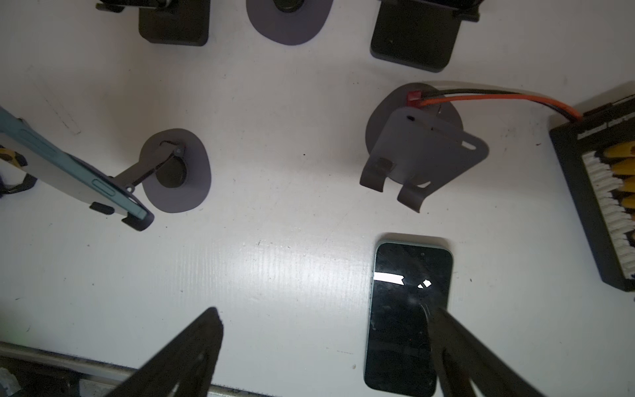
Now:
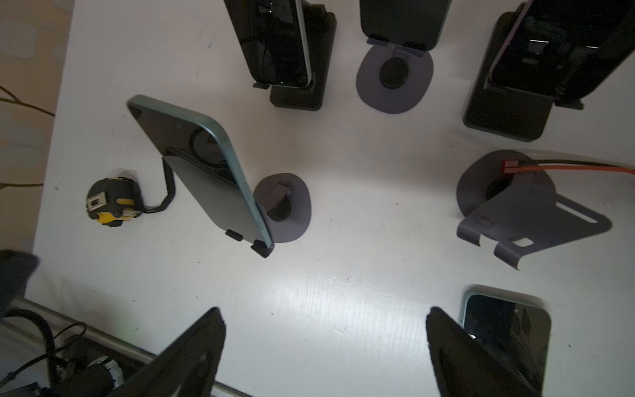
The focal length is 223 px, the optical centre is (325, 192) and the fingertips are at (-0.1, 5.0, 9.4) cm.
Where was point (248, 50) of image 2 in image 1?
out of view
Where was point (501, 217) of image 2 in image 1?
[397, 156]
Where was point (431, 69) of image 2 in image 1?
out of view
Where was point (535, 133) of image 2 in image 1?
[443, 60]
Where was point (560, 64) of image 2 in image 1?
out of view
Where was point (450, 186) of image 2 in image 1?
[359, 129]
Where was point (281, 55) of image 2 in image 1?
out of view
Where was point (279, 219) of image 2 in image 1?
[174, 185]
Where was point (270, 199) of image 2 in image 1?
[149, 161]
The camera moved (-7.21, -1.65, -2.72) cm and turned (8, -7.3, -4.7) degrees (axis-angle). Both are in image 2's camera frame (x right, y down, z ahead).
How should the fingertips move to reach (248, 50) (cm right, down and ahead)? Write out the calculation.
Same point in image 1: out of view, so can't triangulate
Depth ≈ 22.5 cm
Right of the camera ≈ -7.8 cm
Down from the camera ≈ -13.4 cm
From the fingertips = (right, down, depth) - fingertips = (-7.8, -13.4, 22.5) - (-0.1, 5.0, 9.4) = (-7.7, -18.4, 13.1) cm
Between the fingers? no
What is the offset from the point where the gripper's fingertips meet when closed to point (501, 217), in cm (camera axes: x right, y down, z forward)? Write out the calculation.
Same point in image 1: (397, 156)
Lens distortion: small
With the camera's turn undone = (397, 156) rotated by (-8, 7.3, 4.7) degrees = (430, 194)
Parallax in x = 430 - 501 = -71 px
Pixels from centre = 430 - 325 = 105 px
Depth = (focal length × move right - pixels from centre × move ahead) / parallax = (223 × (-7.21) - 105 × (-2.72)) / (-71) = (-1607.83 - (-285.6)) / (-71) = -1322.23 / (-71) = 18.6 cm
Right of the camera = (x - centre x) × depth / focal length = (501 - 325) × 18.6 / 223 = 14.7 cm
Down from the camera = (y - centre y) × depth / focal length = (217 - 192) × 18.6 / 223 = 2.1 cm
From the fingertips = (right, down, depth) - fingertips = (14.7, 2.1, 18.6) - (-0.1, 5.0, 9.4) = (14.8, -2.9, 9.2) cm
Between the fingers? no
